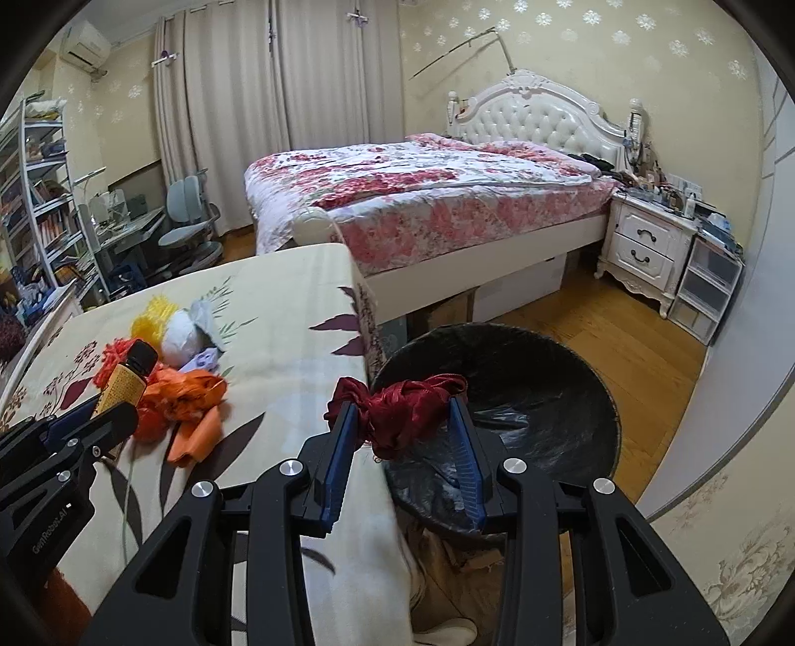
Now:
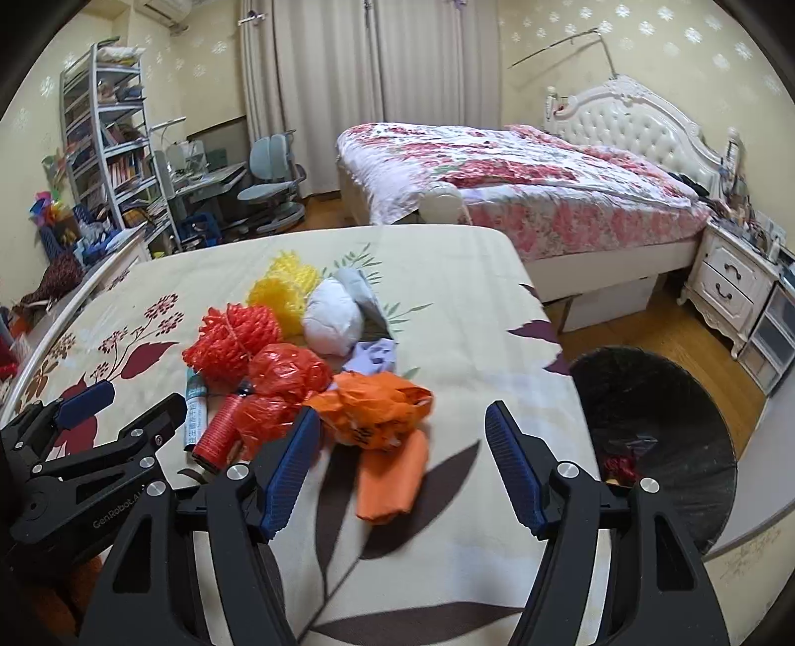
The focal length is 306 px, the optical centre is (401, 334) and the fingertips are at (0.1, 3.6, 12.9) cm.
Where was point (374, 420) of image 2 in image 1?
[174, 396]
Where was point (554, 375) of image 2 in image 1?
[340, 357]
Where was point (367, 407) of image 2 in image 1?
[170, 387]
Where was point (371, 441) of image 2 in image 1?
[178, 412]
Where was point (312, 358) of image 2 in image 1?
[159, 367]
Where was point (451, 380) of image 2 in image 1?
[255, 372]
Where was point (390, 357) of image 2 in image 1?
[209, 360]
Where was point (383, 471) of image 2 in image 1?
[190, 434]
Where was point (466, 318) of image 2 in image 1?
[280, 323]
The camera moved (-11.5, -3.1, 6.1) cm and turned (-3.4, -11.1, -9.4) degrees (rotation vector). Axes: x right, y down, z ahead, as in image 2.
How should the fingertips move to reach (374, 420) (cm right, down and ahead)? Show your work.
Same point in image 1: (174, 396)
Lens distortion: too large to triangulate
Depth by eye ≈ 13.7 cm
Right of the camera = (x − centre x) × depth ÷ focal length = (374 − 401) × 13.7 ÷ 306 = -1.2 cm
Down from the camera = (y − centre y) × depth ÷ focal length = (420 − 334) × 13.7 ÷ 306 = 3.9 cm
From the fingertips = (right, down, depth) − fingertips = (-1.2, 3.9, 13.7) − (0.1, 3.6, 12.9) = (-1.3, 0.3, 0.8) cm
If I closed now, would that point be between the fingertips? maybe
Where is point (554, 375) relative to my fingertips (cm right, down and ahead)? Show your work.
Same point in image 1: (340, 357)
Lens distortion: too large to triangulate
Depth by eye ≈ 20.5 cm
Right of the camera ≈ 11.3 cm
Down from the camera ≈ 3.0 cm
From the fingertips = (right, down, depth) − fingertips = (11.3, 3.0, 20.5) − (0.1, 3.6, 12.9) = (11.2, -0.6, 7.6) cm
If I closed now, would that point be between the fingertips? no
